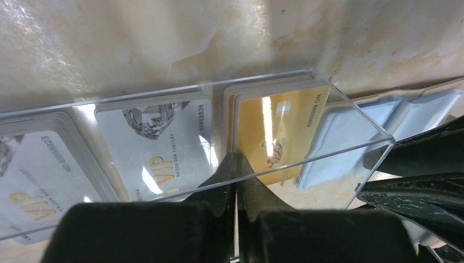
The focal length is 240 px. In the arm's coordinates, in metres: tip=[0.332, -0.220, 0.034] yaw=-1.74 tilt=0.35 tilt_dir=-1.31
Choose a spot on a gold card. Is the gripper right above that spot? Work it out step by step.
Gold card: pixel (279, 129)
Spot straight below the gripper: (228, 145)
Gap right in the picture ≈ 0.027 m
Gap up in the picture ≈ 0.020 m
Picture right, in the arm's axes = (cos(yaw), sin(yaw)) = (cos(-1.74), sin(-1.74)) = (-0.168, -0.986)
Picture up, in the arm's axes = (-sin(yaw), cos(yaw)) = (0.986, -0.168)
Move = gap right · picture right + gap up · picture up = 0.027 · (-0.168, -0.986) + 0.020 · (0.986, -0.168) = (0.015, -0.030) m
New position = tip + move = (0.332, -0.220) + (0.015, -0.030) = (0.347, -0.250) m
Distance to move = √(0.015² + (-0.030)²) = 0.034 m
Lined up (within 0.02 m)? 0.034 ≥ 0.02, so no
